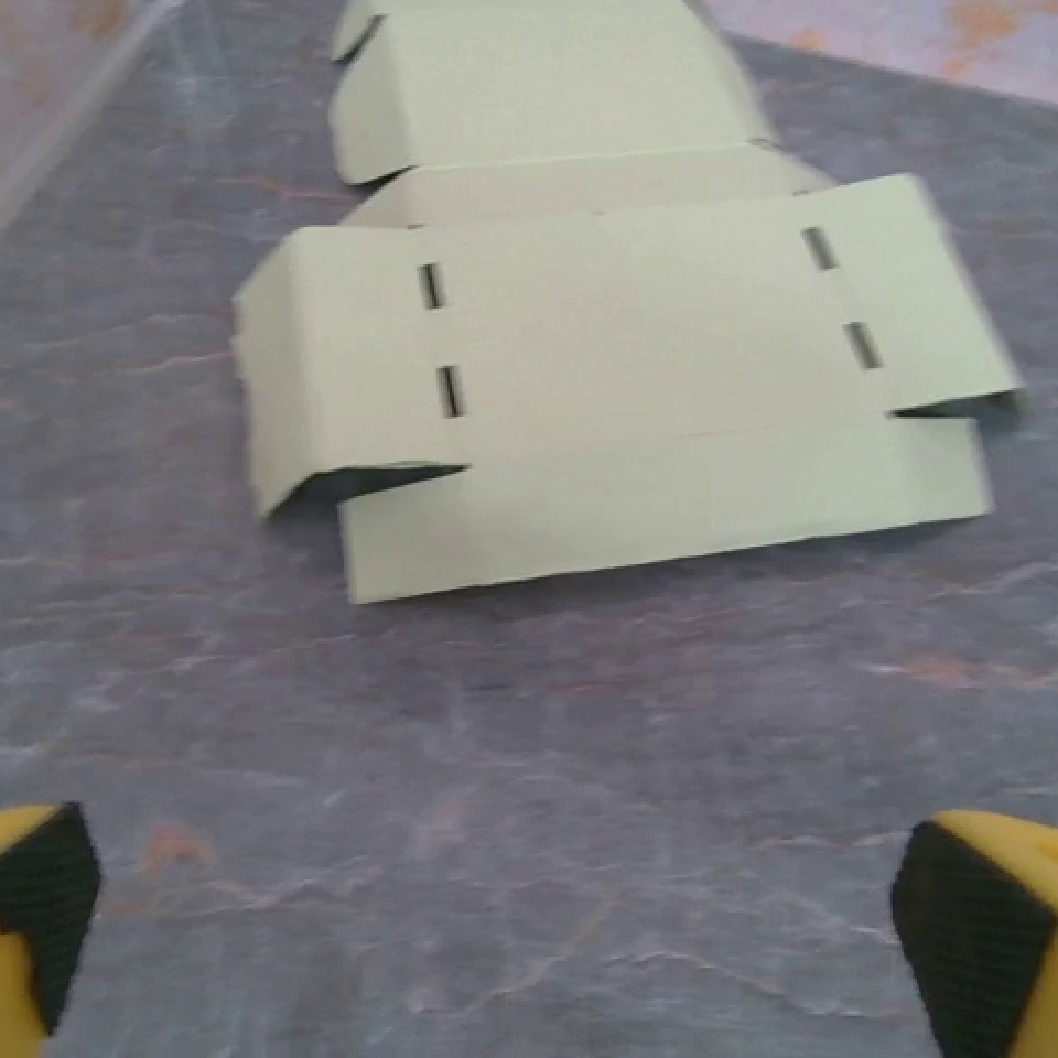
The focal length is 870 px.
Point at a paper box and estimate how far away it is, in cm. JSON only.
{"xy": [620, 375], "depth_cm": 29.1}
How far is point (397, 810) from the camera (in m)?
0.251
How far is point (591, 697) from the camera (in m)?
0.269
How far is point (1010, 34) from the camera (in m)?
0.404
